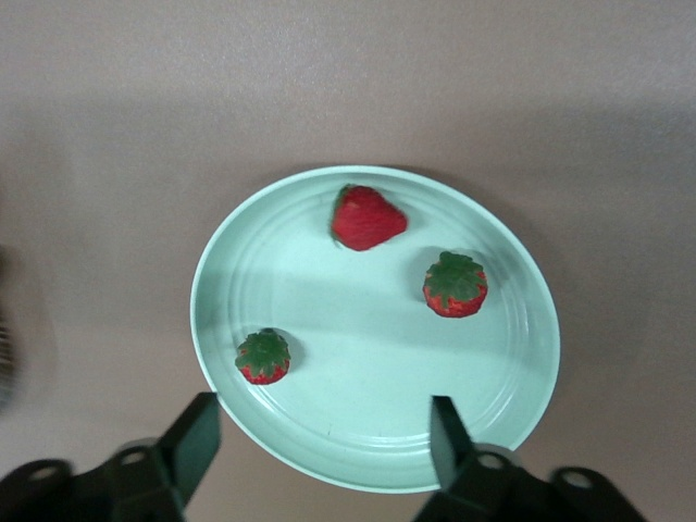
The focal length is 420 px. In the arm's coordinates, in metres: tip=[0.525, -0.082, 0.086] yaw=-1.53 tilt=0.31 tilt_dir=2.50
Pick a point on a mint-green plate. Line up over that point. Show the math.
Mint-green plate: pixel (373, 352)
Spot straight below the gripper: (363, 324)
Error right in the image ≈ 0.006 m
Error up in the image ≈ -0.018 m
Image right, in the arm's axes = (cos(yaw), sin(yaw)) = (cos(-1.53), sin(-1.53)) = (0.041, -0.999)
Image up, in the arm's axes = (-sin(yaw), cos(yaw)) = (0.999, 0.041)
Move = error right × image right + error up × image up = 0.006 × (0.041, -0.999) + (-0.018) × (0.999, 0.041) = (-0.018, -0.007) m
New position = tip + move = (0.525, -0.082) + (-0.018, -0.007) = (0.507, -0.089) m
Distance to move = √((-0.018)² + (-0.007)²) = 0.019 m
Lined up to begin with (within 0.02 m)? 0.019 < 0.02, so yes
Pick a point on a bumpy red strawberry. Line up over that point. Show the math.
Bumpy red strawberry: pixel (262, 361)
Spot straight below the gripper: (363, 324)
Error right in the image ≈ -0.056 m
Error up in the image ≈ -0.019 m
Image right, in the arm's axes = (cos(yaw), sin(yaw)) = (cos(-1.53), sin(-1.53)) = (0.041, -0.999)
Image up, in the arm's axes = (-sin(yaw), cos(yaw)) = (0.999, 0.041)
Move = error right × image right + error up × image up = -0.056 × (0.041, -0.999) + (-0.019) × (0.999, 0.041) = (-0.021, 0.055) m
New position = tip + move = (0.525, -0.082) + (-0.021, 0.055) = (0.504, -0.027) m
Distance to move = √((-0.021)² + 0.055²) = 0.059 m
Lined up to begin with (within 0.02 m)? 0.059 ≥ 0.02, so no
